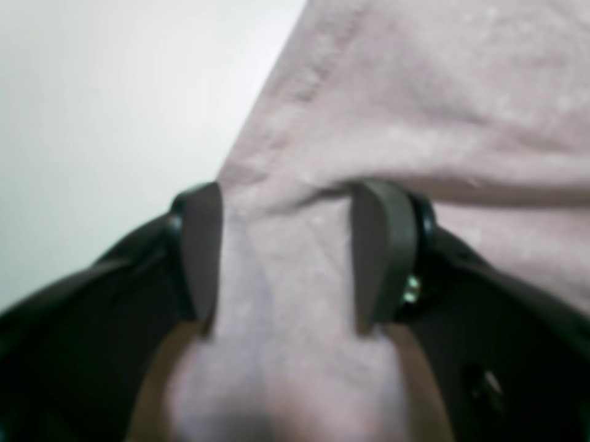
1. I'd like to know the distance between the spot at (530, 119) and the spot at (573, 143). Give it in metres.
0.017 metres
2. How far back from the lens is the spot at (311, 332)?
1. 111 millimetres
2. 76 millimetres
1.
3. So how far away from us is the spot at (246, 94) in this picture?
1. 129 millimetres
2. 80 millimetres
1.
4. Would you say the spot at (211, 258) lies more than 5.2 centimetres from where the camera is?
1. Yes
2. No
1.
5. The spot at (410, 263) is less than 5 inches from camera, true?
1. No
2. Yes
2.
